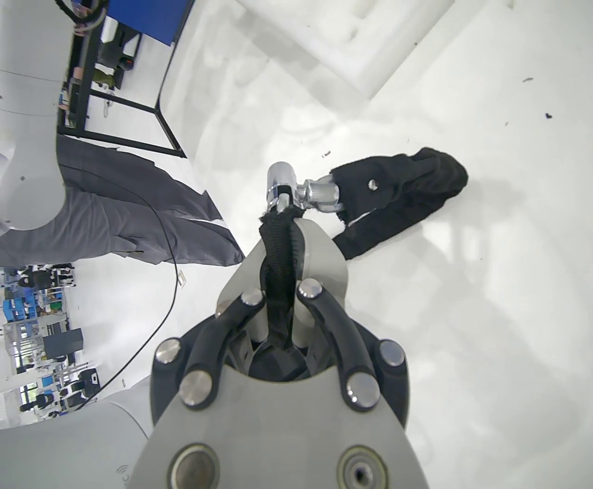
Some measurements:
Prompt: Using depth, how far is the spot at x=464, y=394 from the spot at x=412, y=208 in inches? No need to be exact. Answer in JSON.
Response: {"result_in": 7}

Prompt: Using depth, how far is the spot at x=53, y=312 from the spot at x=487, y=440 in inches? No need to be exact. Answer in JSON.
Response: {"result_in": 234}

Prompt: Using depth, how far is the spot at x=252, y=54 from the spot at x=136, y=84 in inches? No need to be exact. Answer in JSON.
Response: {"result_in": 117}

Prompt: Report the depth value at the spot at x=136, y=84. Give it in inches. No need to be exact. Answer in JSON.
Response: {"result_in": 93}

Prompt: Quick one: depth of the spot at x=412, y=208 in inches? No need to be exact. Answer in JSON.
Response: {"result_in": 8}

